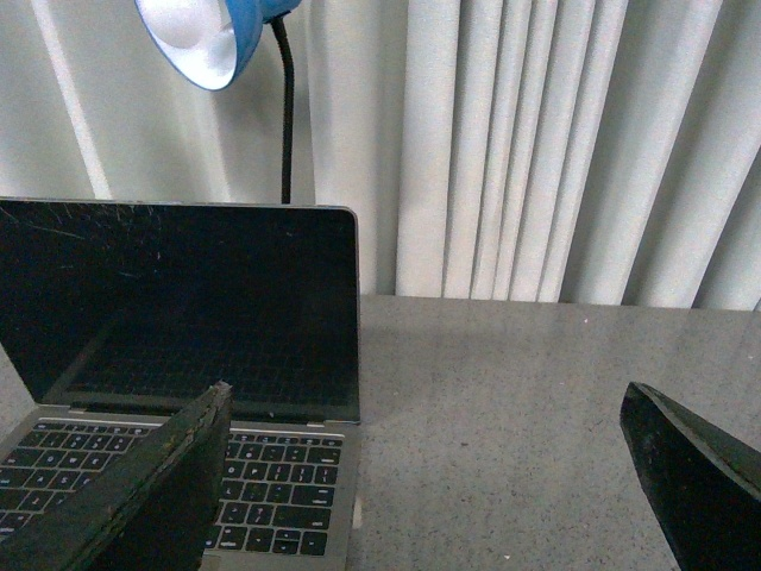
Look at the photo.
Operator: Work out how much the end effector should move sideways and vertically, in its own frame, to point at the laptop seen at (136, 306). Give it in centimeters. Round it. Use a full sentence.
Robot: The gripper should go 20 centimeters to the left and 12 centimeters down.
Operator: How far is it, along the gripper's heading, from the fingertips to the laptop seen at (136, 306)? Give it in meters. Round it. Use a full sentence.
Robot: The axial distance from the jaws to the laptop seen at (136, 306) is 0.23 meters.
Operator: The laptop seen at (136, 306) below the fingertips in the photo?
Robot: No.
